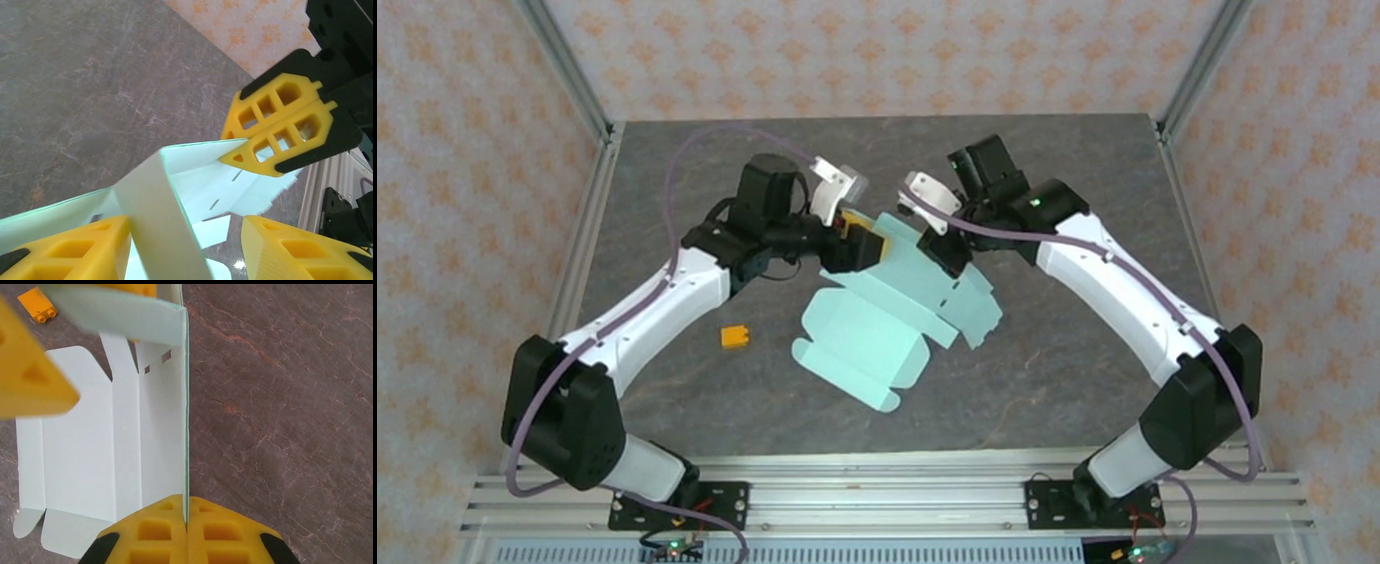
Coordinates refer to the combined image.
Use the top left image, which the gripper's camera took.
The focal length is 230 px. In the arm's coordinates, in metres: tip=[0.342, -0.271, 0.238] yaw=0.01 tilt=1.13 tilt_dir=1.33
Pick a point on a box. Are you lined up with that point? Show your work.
Box: at (192, 175)
Where the gripper would land if lowered straight down: (99, 274)
Error right in the picture ≈ 0.019 m
Error up in the picture ≈ 0.041 m
Picture right, in the arm's axes = (cos(yaw), sin(yaw)) = (cos(0.01), sin(0.01)) = (1.000, 0.010)
Picture up, in the arm's axes = (-sin(yaw), cos(yaw)) = (-0.010, 1.000)
Move = error right · picture right + error up · picture up = 0.019 · (1.000, 0.010) + 0.041 · (-0.010, 1.000) = (0.019, 0.041) m
New position = tip + move = (0.342, -0.271) + (0.019, 0.041) = (0.361, -0.230) m
Distance to move = √(0.019² + 0.041²) = 0.045 m
Lined up (within 0.02 m)? 0.045 ≥ 0.02, so no
